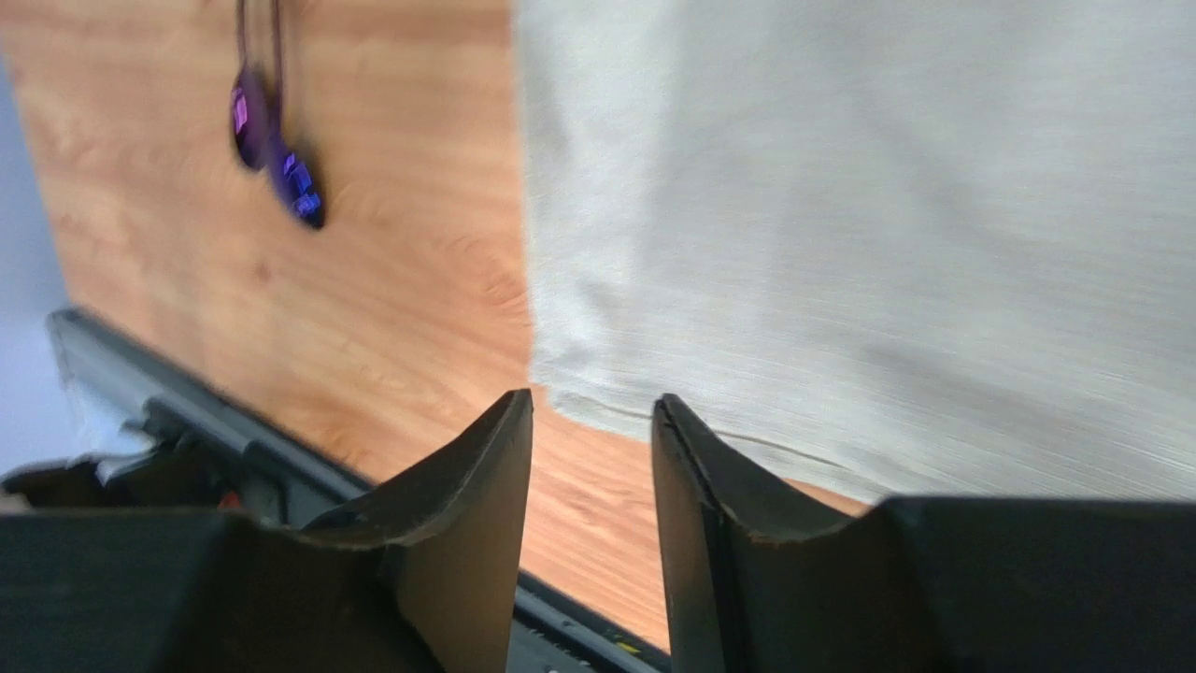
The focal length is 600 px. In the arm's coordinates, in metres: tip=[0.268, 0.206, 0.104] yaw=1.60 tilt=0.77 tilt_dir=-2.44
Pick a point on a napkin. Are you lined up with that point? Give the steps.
Napkin: at (871, 210)
Spot straight below the gripper: (720, 314)
Offset right in the image ≈ 0.048 m
Offset up in the image ≈ 0.041 m
Image right, in the arm's axes = (cos(yaw), sin(yaw)) = (cos(1.60), sin(1.60)) = (-0.029, 1.000)
Image up, in the arm's axes = (-sin(yaw), cos(yaw)) = (-1.000, -0.029)
Move = offset right · image right + offset up · image up = 0.048 · (-0.029, 1.000) + 0.041 · (-1.000, -0.029) = (-0.042, 0.047) m
New position = tip + move = (0.268, 0.206) + (-0.042, 0.047) = (0.226, 0.253) m
Length of the move = √((-0.042)² + 0.047²) = 0.063 m
Lined up (within 0.02 m)? 0.063 ≥ 0.02, so no
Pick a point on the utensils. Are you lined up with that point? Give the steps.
Utensils: at (274, 148)
Spot straight below the gripper: (720, 314)
Offset right in the image ≈ -0.248 m
Offset up in the image ≈ 0.063 m
Image right, in the arm's axes = (cos(yaw), sin(yaw)) = (cos(1.60), sin(1.60)) = (-0.029, 1.000)
Image up, in the arm's axes = (-sin(yaw), cos(yaw)) = (-1.000, -0.029)
Move = offset right · image right + offset up · image up = -0.248 · (-0.029, 1.000) + 0.063 · (-1.000, -0.029) = (-0.056, -0.250) m
New position = tip + move = (0.268, 0.206) + (-0.056, -0.250) = (0.212, -0.044) m
Length of the move = √((-0.056)² + (-0.250)²) = 0.256 m
Lined up (within 0.02 m)? 0.256 ≥ 0.02, so no
